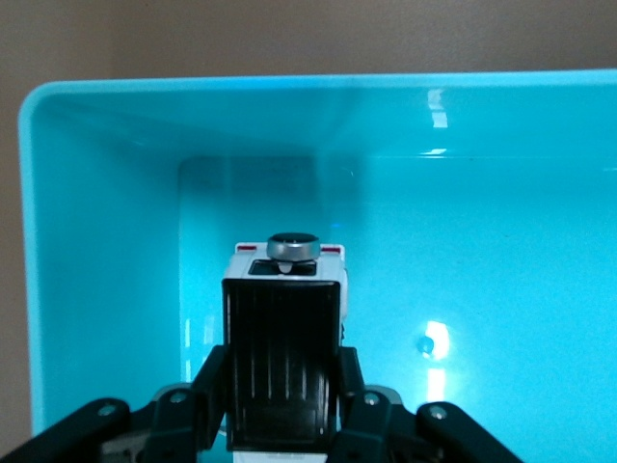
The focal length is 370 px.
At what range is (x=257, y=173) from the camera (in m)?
0.22

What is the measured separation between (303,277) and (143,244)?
0.334 ft

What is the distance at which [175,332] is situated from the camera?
0.23 m

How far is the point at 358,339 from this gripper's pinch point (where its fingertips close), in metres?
0.07

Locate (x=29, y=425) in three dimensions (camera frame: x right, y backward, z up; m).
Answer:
(-0.188, -0.248, -0.129)

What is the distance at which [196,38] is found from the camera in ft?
0.73

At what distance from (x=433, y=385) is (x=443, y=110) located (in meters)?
0.16

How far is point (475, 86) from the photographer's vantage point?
0.12 meters

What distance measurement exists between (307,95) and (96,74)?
6.84 inches

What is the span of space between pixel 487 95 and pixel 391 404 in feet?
0.34

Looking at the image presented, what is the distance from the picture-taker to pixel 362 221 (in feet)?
0.72

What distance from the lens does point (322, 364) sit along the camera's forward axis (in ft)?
0.47

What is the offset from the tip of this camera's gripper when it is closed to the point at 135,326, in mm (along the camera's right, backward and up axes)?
(-79, -26, 12)

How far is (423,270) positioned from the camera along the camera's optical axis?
0.22m

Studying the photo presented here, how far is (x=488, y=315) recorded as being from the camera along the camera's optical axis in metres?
0.21

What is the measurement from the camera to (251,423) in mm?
148

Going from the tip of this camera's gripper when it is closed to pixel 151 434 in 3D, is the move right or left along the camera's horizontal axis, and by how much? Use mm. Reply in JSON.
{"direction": "left", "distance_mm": 31}

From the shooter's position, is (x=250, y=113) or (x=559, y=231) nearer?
(x=250, y=113)

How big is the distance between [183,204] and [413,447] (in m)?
0.18

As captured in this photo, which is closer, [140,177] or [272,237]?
[272,237]

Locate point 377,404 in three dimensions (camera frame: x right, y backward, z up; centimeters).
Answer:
(2.0, -11.3, -5.2)

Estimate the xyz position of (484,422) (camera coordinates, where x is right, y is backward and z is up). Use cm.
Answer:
(10.3, -21.9, -11.3)

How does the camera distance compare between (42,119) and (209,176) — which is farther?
(209,176)

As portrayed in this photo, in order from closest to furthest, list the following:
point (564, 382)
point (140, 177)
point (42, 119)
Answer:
point (42, 119)
point (140, 177)
point (564, 382)

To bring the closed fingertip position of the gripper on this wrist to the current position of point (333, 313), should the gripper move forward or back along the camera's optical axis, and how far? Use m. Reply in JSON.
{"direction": "back", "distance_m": 0.022}

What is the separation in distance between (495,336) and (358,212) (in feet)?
0.35

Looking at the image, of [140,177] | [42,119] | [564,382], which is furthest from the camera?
[564,382]
